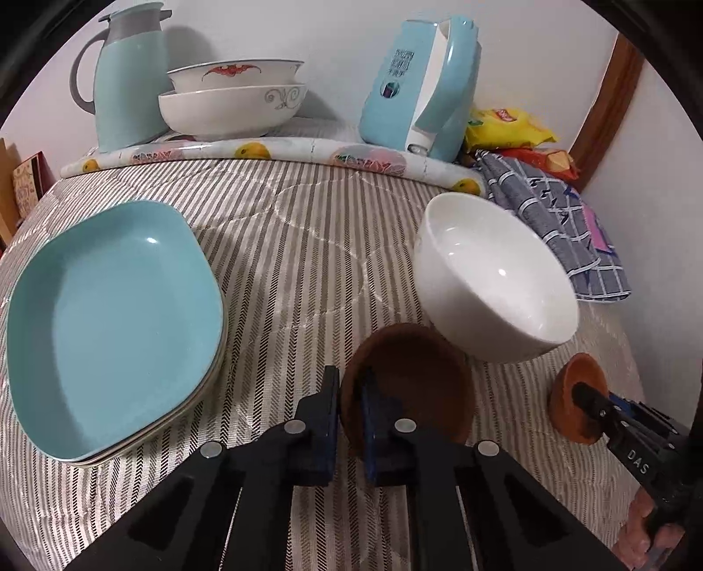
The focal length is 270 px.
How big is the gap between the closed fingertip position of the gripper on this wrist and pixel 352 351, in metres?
0.025

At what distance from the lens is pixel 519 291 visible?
0.174 metres

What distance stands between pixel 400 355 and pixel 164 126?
45.0cm

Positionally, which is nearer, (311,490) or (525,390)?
(311,490)

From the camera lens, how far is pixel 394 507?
107 mm

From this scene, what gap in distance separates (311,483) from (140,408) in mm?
99

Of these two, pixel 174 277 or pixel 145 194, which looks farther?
pixel 145 194

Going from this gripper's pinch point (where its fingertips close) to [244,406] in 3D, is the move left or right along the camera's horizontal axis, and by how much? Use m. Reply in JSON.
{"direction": "left", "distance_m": 0.052}

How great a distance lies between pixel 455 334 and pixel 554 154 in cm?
37.6

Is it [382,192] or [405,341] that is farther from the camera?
[382,192]

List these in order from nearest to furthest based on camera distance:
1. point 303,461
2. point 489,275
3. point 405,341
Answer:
point 303,461
point 405,341
point 489,275

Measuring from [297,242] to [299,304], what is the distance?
0.055 m

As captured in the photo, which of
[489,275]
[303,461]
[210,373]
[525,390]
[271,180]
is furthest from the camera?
[271,180]

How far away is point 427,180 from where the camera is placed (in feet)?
0.903

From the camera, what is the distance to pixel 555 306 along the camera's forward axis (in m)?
0.144

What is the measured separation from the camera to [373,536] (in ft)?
0.314

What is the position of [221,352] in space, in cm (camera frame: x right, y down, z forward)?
(-5.5, 2.0, 10.8)

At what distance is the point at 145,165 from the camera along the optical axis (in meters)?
0.226

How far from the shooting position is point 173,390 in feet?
0.356

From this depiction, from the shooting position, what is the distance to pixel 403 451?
71mm

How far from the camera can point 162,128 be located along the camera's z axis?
0.270m

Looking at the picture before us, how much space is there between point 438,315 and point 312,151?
0.215m

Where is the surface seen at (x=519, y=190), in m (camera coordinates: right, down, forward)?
(0.183, -0.123, 0.227)

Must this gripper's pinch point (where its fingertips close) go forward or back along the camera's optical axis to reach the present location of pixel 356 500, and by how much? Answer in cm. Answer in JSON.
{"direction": "back", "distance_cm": 2.4}

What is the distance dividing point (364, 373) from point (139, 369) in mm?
118

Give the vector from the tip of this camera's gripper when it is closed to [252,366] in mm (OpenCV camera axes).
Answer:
(-51, -2, 6)

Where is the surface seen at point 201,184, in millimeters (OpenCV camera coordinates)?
(-142, -118, 217)
